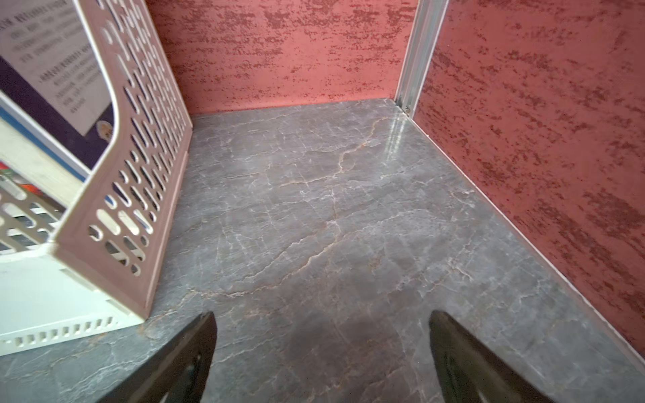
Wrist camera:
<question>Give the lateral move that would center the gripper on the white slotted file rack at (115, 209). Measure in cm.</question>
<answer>Left by 14.0cm</answer>
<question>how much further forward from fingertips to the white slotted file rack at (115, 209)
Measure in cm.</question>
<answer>7.0cm</answer>
